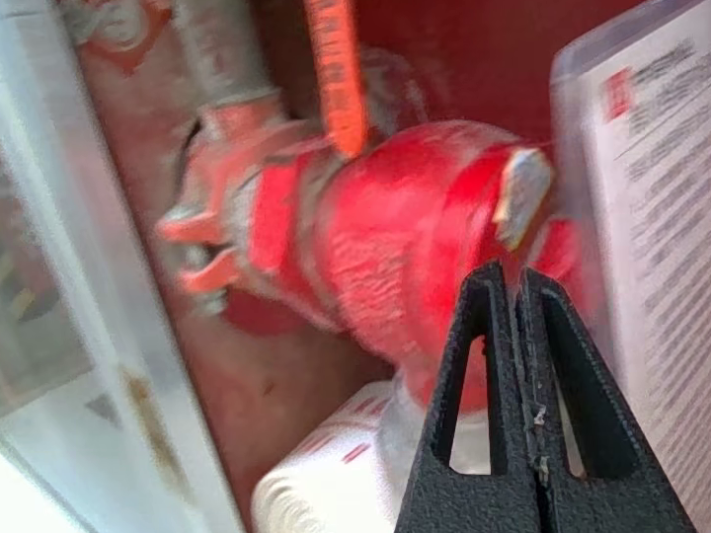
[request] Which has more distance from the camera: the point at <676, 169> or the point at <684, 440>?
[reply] the point at <684, 440>
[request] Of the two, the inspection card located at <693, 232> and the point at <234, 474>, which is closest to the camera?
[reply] the inspection card located at <693, 232>
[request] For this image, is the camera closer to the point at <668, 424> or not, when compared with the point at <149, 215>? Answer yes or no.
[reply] yes
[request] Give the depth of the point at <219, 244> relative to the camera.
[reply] around 34.2 cm
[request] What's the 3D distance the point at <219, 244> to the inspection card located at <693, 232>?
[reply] around 23.9 cm
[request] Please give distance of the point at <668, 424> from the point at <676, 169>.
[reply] around 7.0 cm
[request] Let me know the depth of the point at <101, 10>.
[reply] around 32.9 cm
